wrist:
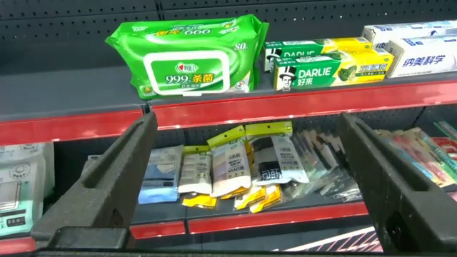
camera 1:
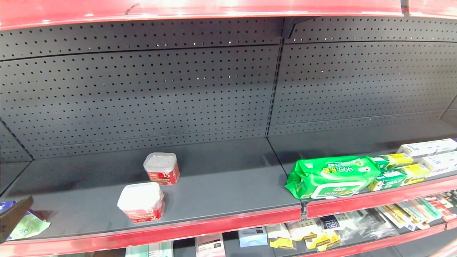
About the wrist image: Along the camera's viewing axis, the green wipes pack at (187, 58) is 31 centimetres out.
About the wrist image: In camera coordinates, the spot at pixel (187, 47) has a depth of 31 centimetres.
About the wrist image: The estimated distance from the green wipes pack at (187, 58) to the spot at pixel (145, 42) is 6 centimetres.
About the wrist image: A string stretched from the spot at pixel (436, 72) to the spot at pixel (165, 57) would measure 48 centimetres.
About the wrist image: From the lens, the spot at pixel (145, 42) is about 31 centimetres away.
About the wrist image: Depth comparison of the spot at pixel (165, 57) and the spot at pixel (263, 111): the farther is the spot at pixel (263, 111).
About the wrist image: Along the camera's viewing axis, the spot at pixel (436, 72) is 44 centimetres out.
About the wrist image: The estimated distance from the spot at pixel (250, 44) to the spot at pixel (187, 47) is 8 centimetres.
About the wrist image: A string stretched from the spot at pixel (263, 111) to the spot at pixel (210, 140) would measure 46 centimetres.
